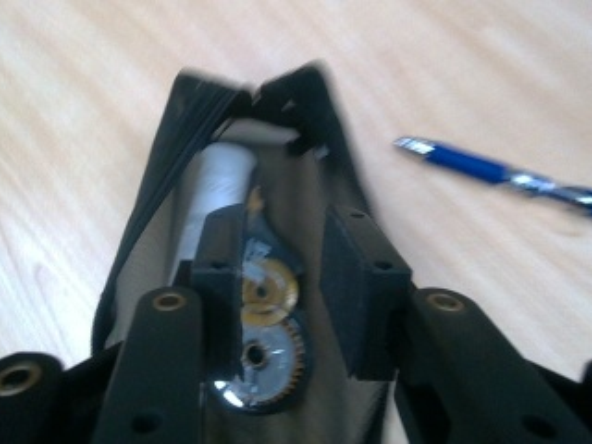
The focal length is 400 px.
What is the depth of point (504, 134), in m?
0.217
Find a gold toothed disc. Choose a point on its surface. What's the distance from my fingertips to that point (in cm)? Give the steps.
Where the fingertips would meet: at (275, 252), depth: about 11.2 cm
Gold toothed disc: at (269, 291), depth: about 17.8 cm
Forward = object depth - fingertip depth = 17.8 - 11.2 = 6.6 cm
Right of the fingertips: about 0.3 cm
Down from the fingertips: about 2.2 cm
Total distance = sqrt(forward^2 + right^2 + down^2) = sqrt(6.6^2 + 0.3^2 + 2.2^2) = 7.0 cm
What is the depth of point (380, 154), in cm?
21.5
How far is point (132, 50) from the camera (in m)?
0.237
